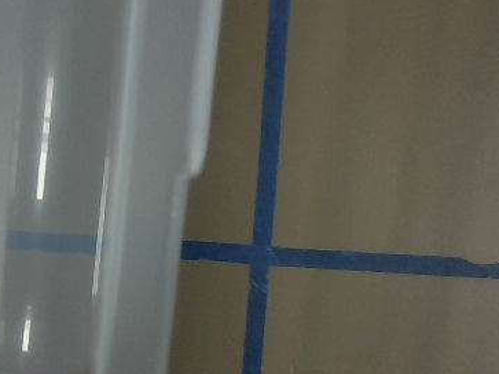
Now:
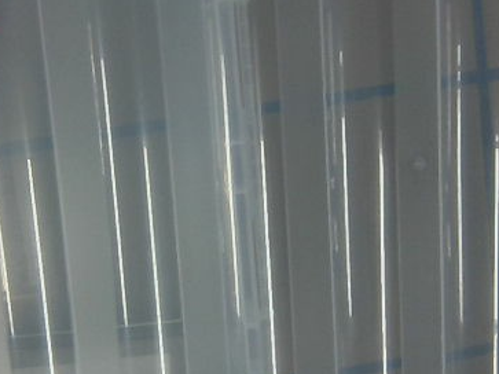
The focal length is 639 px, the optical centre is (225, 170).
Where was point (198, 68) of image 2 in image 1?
out of view
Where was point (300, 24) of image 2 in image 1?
out of view
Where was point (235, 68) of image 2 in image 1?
out of view
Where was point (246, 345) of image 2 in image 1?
out of view
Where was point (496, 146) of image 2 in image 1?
out of view
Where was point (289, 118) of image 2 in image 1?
out of view
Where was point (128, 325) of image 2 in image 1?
out of view
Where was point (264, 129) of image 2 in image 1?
out of view
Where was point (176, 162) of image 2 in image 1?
out of view
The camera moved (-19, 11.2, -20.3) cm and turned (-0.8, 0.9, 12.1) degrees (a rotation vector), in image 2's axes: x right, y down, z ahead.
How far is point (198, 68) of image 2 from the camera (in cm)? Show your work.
In image 1: out of view, so can't triangulate
Depth ≈ 33.6 cm
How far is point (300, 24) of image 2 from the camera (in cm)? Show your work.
In image 1: out of view, so can't triangulate
Depth ≈ 33.3 cm
